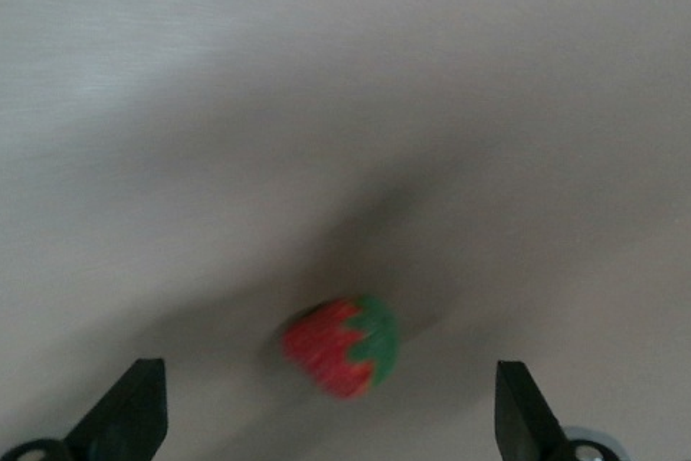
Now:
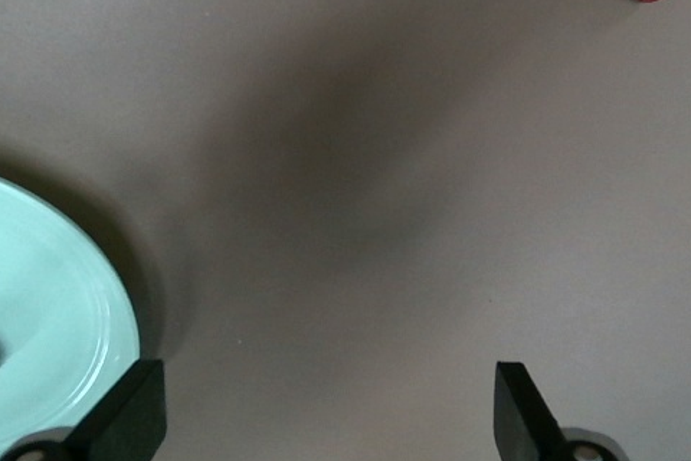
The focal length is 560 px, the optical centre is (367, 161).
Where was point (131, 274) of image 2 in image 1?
out of view
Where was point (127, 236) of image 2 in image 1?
out of view
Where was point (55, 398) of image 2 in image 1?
out of view
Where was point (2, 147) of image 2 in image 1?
out of view
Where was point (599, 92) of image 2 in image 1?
out of view
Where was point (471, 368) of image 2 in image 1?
out of view
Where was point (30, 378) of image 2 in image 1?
out of view
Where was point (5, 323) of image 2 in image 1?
out of view
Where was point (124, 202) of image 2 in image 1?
out of view
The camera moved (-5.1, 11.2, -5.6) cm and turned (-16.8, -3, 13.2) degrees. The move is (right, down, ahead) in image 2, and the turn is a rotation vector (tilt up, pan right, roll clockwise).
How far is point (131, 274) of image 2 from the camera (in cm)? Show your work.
Same point in image 1: out of view, so can't triangulate
Estimated depth ≈ 27.9 cm
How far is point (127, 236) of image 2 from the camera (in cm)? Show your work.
Same point in image 1: out of view, so can't triangulate
Estimated depth ≈ 27.2 cm
